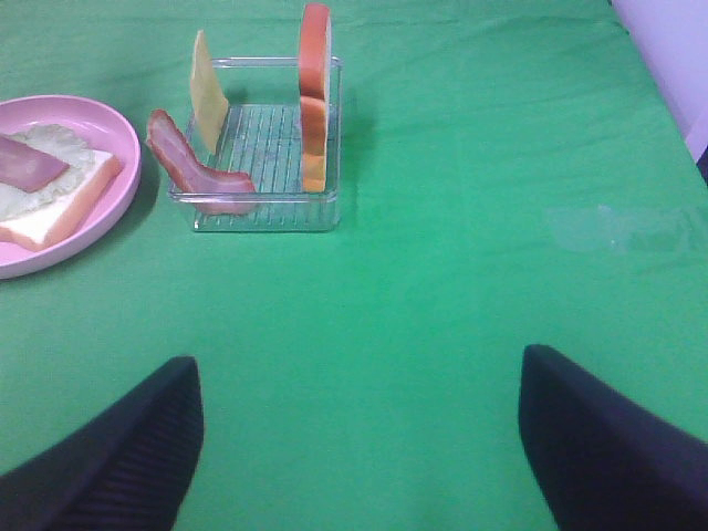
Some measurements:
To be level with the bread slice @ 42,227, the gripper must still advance 31.7 centimeters.
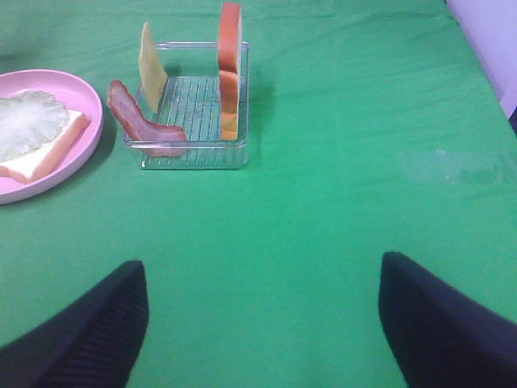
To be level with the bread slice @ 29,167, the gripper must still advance 31.5 centimeters.
